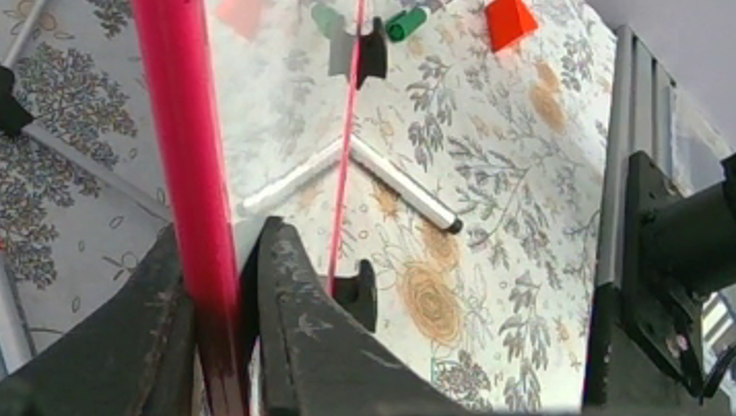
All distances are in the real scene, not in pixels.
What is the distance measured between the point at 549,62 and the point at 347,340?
2.034 ft

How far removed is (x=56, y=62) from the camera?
0.32 m

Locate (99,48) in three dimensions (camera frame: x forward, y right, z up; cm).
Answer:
(33.7, -10.6, 6.3)

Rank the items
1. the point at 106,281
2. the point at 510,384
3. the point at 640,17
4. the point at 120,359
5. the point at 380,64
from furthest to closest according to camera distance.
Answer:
the point at 640,17, the point at 380,64, the point at 510,384, the point at 106,281, the point at 120,359

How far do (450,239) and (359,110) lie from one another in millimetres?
81

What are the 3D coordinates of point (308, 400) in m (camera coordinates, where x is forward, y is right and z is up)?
(0.077, -0.005, -0.016)

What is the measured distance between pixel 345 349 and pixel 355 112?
37.0cm

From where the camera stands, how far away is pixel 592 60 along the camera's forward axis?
2.490 ft

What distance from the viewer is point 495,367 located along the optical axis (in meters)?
0.44

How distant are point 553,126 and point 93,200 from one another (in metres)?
0.40

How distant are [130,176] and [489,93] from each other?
31.6cm

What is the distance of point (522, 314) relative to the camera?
48.5 centimetres

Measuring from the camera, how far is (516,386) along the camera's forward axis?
449 mm

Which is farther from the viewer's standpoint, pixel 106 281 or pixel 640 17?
pixel 640 17

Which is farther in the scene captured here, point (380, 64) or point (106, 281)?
point (380, 64)

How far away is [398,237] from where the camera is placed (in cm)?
43.1

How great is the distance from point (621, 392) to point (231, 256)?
0.44m

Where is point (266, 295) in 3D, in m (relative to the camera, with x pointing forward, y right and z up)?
(0.108, -0.013, -0.011)

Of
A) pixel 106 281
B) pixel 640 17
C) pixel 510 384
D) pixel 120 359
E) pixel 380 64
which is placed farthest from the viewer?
pixel 640 17

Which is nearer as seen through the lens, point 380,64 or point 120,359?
point 120,359

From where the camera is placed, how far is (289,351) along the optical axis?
0.09 m

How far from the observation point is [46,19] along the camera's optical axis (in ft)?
1.06

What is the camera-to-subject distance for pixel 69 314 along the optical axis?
275 mm
